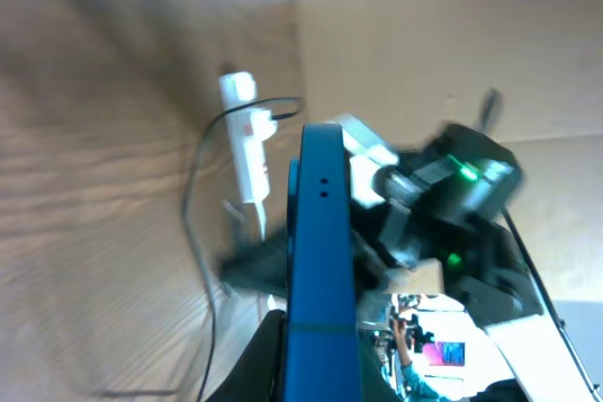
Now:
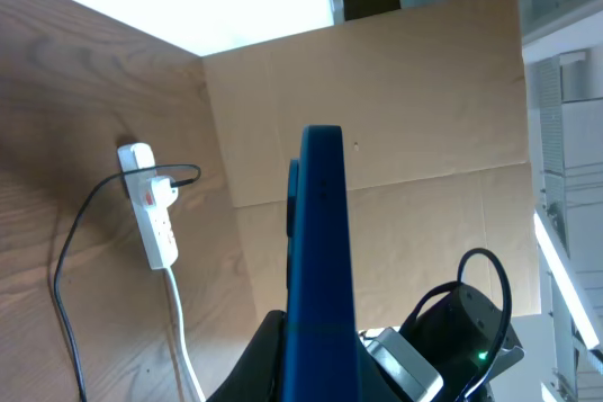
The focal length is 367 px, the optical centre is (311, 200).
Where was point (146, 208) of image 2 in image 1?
[244, 139]
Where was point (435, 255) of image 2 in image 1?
[526, 225]
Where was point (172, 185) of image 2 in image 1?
[272, 117]
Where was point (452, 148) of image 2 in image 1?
[565, 107]
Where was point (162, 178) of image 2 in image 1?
[262, 110]
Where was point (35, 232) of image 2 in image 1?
[152, 145]
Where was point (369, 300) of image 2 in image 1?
hidden
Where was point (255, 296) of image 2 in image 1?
hidden
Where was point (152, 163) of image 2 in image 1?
[253, 95]
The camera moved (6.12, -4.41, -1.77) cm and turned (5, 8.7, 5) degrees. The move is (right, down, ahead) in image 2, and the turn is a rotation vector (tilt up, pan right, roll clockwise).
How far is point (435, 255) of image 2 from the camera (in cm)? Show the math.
In image 1: (526, 225)
Lens distortion: small
Without the rotation = (526, 225) rotated by (-5, -8.7, -5) degrees = (461, 239)
Disparity in x = 461 - 435 = 26 px
Pixels from centre = 461 - 311 = 150 px
Depth = (focal length * move right - pixels from centre * move ahead) / disparity = (367 * 6.12 - 150 * (-1.77)) / 26 = (2246.04 - (-265.5)) / 26 = 2511.54 / 26 = 96.6 cm
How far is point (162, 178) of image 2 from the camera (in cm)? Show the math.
In image 1: (262, 110)
Lens distortion: small
Without the rotation = (262, 110) rotated by (-5, -8.7, -5) degrees = (199, 148)
Disparity in x = 199 - 162 = 37 px
Pixels from centre = 199 - 311 = -112 px
Depth = (focal length * move right - pixels from centre * move ahead) / disparity = (367 * 6.12 - (-112) * (-1.77)) / 37 = (2246.04 - 198.24) / 37 = 2047.8 / 37 = 55.3 cm
